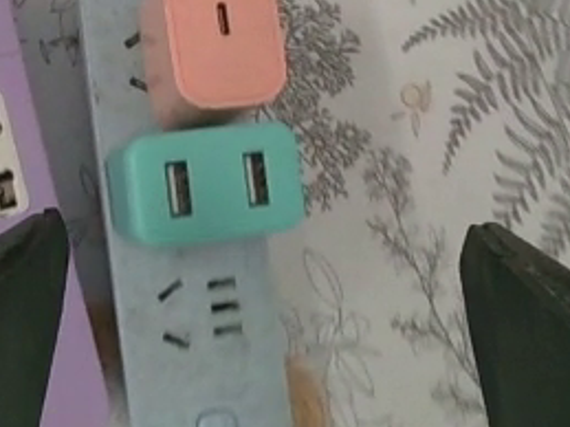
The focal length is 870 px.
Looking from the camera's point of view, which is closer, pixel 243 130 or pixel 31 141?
pixel 243 130

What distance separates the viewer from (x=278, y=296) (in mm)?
275

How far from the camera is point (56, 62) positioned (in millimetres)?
259

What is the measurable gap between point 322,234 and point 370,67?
0.192 ft

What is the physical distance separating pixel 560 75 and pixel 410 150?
65 millimetres

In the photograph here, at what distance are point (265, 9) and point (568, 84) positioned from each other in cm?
14.8

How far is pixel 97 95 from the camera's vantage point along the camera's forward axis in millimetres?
234

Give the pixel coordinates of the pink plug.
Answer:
[214, 23]

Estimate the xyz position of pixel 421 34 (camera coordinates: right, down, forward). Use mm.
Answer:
(47, -62, 293)

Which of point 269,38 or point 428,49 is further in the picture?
point 428,49

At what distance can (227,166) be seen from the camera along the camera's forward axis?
0.644 ft

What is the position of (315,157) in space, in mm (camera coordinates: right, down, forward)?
(10, -19, 280)

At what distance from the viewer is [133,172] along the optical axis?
0.625 feet

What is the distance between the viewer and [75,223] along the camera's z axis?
0.847 ft

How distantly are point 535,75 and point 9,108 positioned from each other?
181 mm

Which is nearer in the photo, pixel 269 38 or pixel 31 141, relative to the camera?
pixel 269 38

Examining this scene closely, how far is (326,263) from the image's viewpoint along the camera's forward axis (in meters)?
0.280

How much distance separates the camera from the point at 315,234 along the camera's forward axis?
0.279 metres
